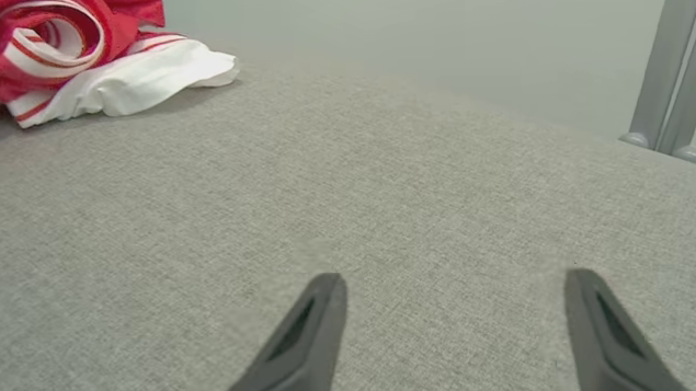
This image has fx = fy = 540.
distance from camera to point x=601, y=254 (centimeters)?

23.0

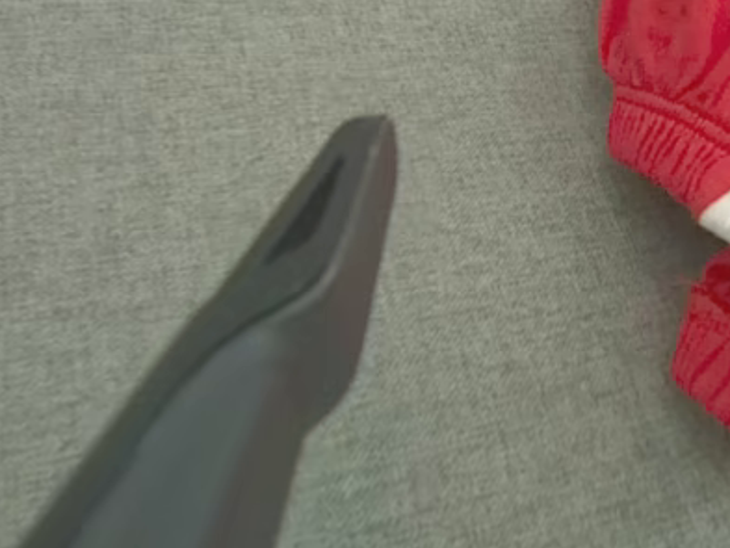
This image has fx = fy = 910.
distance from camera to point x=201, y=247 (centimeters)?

17.4

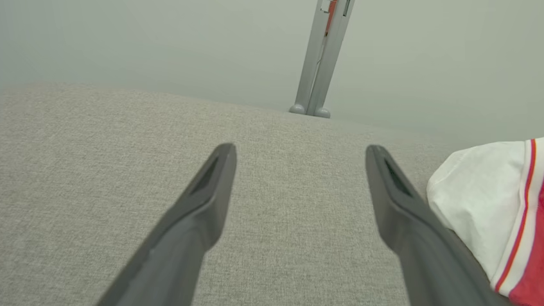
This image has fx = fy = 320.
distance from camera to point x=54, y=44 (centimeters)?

67.0

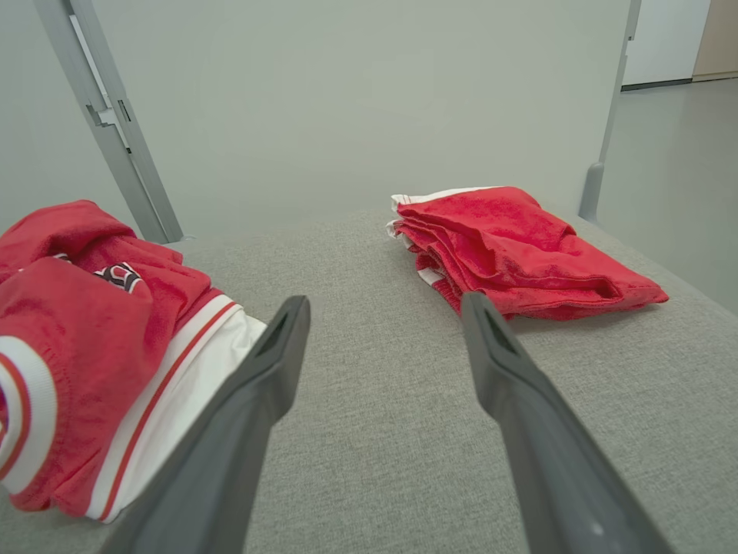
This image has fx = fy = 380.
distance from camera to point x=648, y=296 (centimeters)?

26.1

